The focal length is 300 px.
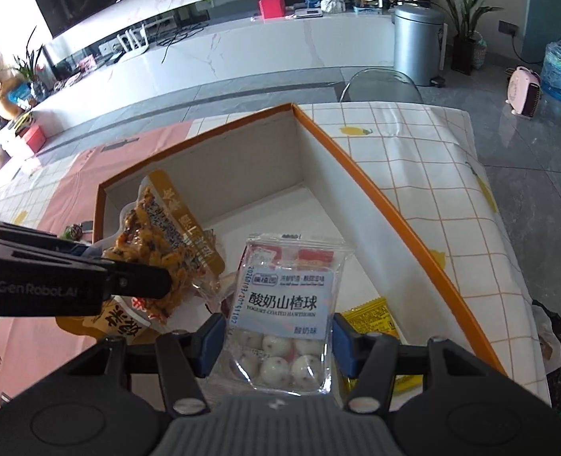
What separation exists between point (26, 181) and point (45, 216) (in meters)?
0.26

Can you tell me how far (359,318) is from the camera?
0.824 feet

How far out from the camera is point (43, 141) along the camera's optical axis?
1.75 m

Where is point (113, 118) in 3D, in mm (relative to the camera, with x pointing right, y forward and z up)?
(-1055, 1593, 712)

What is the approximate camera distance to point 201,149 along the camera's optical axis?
283 mm

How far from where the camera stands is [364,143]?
0.40 m

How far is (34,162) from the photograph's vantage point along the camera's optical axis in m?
1.61

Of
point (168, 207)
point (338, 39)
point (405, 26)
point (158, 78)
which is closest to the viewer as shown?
point (168, 207)

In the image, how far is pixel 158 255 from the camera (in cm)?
17.1

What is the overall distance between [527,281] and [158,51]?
1.98 metres

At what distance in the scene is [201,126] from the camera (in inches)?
19.69

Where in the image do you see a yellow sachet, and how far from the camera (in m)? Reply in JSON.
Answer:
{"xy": [374, 318], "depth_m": 0.249}

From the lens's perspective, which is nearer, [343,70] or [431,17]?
[431,17]

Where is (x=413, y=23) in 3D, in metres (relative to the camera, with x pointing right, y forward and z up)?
(0.616, 1.047, 0.966)

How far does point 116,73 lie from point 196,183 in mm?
1740

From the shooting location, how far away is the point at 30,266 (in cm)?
7.6

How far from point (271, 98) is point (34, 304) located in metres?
1.42

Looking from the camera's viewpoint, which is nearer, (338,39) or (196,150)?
(196,150)
